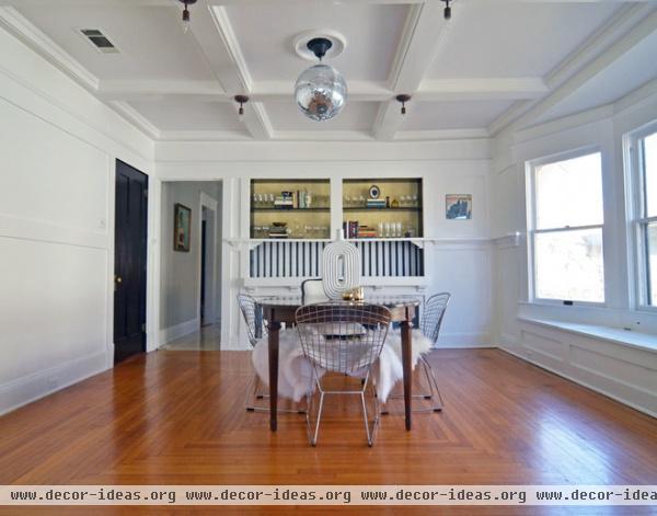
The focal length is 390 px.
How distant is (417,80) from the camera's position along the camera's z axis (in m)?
3.58

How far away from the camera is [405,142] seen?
5.41 metres

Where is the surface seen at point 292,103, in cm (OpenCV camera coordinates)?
(-39, -168, 428)

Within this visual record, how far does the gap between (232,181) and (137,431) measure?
360cm

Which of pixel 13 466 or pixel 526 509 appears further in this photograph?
pixel 13 466

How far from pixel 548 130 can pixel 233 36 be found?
3511mm

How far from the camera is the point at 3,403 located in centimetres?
288

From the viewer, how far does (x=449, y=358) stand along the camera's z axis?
4.70m

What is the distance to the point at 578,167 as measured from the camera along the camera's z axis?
13.9 feet

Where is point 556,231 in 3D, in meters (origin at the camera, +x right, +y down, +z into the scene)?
(2.55, -0.29, 4.41)

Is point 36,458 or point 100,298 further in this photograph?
point 100,298

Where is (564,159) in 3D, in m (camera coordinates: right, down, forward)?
(2.61, -1.09, 4.37)

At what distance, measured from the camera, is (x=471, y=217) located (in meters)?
5.39

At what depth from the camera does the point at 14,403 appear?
2.98 m

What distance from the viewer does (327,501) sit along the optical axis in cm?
181

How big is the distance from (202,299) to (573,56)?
22.8ft

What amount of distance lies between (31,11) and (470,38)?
324cm

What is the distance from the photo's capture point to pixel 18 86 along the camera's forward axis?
3.08 metres

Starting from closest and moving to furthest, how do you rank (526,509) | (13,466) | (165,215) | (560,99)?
(526,509)
(13,466)
(560,99)
(165,215)

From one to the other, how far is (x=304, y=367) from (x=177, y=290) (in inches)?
166

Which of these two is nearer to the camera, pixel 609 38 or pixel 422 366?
pixel 609 38

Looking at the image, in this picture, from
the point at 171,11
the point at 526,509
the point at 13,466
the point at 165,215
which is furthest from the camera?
the point at 165,215

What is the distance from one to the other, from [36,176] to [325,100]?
8.18ft
